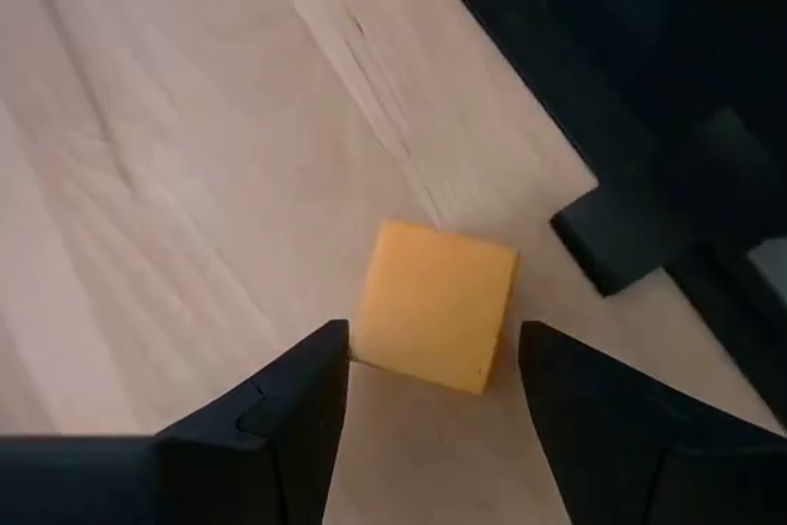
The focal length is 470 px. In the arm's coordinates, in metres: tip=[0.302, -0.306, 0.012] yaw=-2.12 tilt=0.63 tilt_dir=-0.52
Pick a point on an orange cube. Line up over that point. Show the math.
Orange cube: at (439, 305)
Going straight down, the gripper lands at: (435, 349)
Error right in the picture ≈ 0.000 m
Error up in the picture ≈ 0.008 m
Picture right, in the arm's axes = (cos(yaw), sin(yaw)) = (cos(-2.12), sin(-2.12)) = (-0.522, -0.853)
Picture up, in the arm's axes = (-sin(yaw), cos(yaw)) = (0.853, -0.522)
Move = error right · picture right + error up · picture up = 0.000 · (-0.522, -0.853) + 0.008 · (0.853, -0.522) = (0.007, -0.004) m
Goal = tip + move = (0.302, -0.306) + (0.007, -0.004) = (0.309, -0.310) m
Distance to move = √(0.007² + (-0.004)²) = 0.008 m
Lined up before moving (within 0.02 m)? 0.008 < 0.02, so yes
